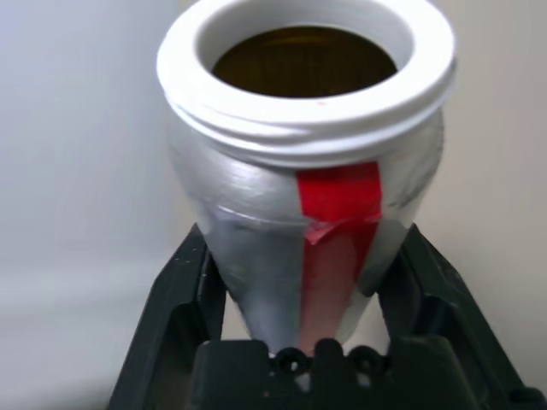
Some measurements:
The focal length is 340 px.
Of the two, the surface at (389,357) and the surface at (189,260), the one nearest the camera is the surface at (389,357).
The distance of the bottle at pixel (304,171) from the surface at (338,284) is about 32 millimeters.
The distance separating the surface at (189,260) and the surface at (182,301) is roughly 14 millimeters.
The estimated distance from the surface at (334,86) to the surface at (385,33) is 17 millimeters.
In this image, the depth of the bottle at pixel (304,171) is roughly 53 millimeters.
